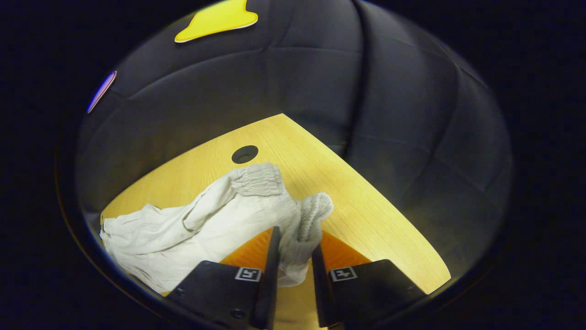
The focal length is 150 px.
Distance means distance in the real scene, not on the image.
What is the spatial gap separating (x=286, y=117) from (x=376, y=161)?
0.325 metres

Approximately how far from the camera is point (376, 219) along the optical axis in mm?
148

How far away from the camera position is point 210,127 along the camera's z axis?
32.7cm

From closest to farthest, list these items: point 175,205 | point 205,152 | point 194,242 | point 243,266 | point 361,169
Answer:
1. point 243,266
2. point 194,242
3. point 175,205
4. point 205,152
5. point 361,169

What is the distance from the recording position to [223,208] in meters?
0.166

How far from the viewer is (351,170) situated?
0.216m

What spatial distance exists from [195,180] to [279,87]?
1.047 feet

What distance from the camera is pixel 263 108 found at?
36.8cm

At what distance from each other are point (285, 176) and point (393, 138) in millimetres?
352

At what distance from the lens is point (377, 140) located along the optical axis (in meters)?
0.396

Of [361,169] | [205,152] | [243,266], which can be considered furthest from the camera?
[361,169]

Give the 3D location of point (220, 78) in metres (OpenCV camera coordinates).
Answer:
(-0.162, -0.226, 0.236)

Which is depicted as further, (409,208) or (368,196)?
(409,208)

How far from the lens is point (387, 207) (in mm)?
157

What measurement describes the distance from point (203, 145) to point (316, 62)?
1.268 feet

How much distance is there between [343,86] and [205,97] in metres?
0.384

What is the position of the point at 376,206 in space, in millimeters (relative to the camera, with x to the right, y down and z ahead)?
(106, 54, 162)

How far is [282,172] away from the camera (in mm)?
236

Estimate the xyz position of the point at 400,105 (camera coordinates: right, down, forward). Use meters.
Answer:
(0.291, -0.194, 0.284)

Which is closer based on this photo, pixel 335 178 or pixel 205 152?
pixel 335 178

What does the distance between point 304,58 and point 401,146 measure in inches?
15.04

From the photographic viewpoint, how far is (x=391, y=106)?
0.308 m

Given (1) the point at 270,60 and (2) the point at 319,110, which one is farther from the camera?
(2) the point at 319,110
